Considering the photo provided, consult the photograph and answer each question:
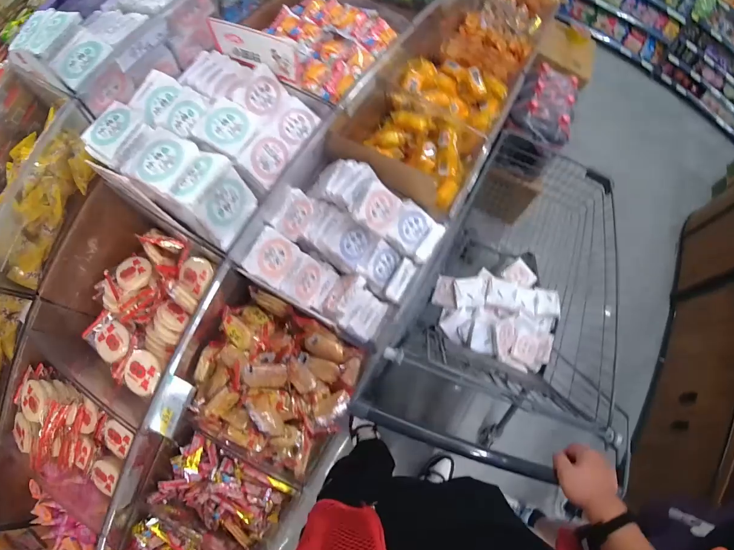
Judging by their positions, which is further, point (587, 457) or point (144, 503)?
point (144, 503)

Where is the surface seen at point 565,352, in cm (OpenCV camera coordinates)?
(55.1, 21.5, 91.5)

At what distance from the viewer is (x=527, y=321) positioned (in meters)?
0.995

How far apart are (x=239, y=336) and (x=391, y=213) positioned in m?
0.358

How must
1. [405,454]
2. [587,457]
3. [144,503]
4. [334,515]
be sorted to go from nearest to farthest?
[334,515], [587,457], [144,503], [405,454]

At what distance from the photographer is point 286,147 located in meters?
0.567

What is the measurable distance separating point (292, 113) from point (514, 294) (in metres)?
0.789

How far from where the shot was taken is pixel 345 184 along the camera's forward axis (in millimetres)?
673

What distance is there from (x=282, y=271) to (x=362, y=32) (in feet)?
1.701

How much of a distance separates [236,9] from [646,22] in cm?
328.3

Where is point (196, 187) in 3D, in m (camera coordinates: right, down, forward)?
(-0.222, -0.114, 0.438)

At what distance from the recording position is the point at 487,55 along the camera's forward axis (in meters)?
1.016

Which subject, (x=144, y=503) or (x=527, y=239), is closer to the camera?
(x=144, y=503)

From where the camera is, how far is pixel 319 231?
0.718 meters

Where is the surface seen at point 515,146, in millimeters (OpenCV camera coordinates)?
(499, -441, 1136)

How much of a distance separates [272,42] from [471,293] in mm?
810

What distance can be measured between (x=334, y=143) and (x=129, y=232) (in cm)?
51.0

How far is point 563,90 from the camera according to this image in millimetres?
1072

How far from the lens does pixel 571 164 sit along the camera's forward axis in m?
0.945

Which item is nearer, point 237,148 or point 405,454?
point 237,148

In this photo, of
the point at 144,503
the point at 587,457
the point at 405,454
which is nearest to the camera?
the point at 587,457

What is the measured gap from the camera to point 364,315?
2.453 feet

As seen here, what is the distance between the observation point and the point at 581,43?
4.105 feet
